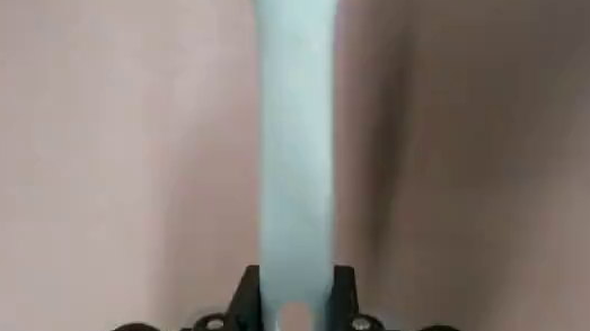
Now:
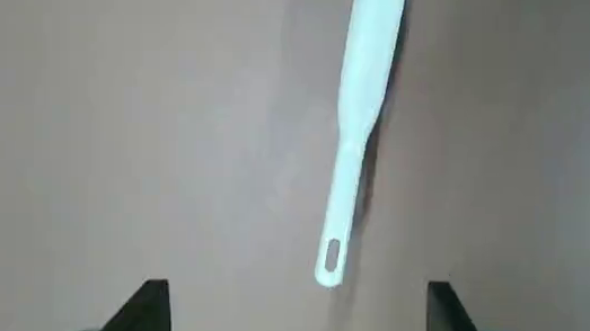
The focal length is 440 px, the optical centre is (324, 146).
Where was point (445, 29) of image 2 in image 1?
out of view
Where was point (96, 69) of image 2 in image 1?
out of view
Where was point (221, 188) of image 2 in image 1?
out of view
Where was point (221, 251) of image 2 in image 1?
out of view
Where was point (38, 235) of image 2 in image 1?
out of view
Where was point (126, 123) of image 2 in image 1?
out of view
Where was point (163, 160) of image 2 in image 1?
out of view
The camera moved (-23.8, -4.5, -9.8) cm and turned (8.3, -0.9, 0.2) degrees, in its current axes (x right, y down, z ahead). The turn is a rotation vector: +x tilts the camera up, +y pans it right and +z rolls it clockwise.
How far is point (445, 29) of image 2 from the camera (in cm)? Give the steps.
Same point in image 1: out of view, so can't triangulate
Depth: about 38.4 cm
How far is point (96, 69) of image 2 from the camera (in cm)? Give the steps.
Same point in image 1: out of view, so can't triangulate
Depth: about 41.8 cm
